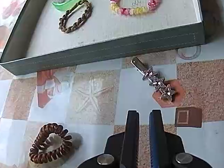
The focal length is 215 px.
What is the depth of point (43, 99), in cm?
25.8
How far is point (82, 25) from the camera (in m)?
0.303
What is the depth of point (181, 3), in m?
0.271
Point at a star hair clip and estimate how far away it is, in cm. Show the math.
Location: (156, 82)
Edges: (132, 58), (174, 98)
Span in pixels = √((174 − 132)² + (98 − 58)²) = 58 px
Actual span ≈ 6.3 cm
Distance from the camera = focal length × actual span ÷ span in pixels = 215 × 6.3 ÷ 58 = 23.4 cm
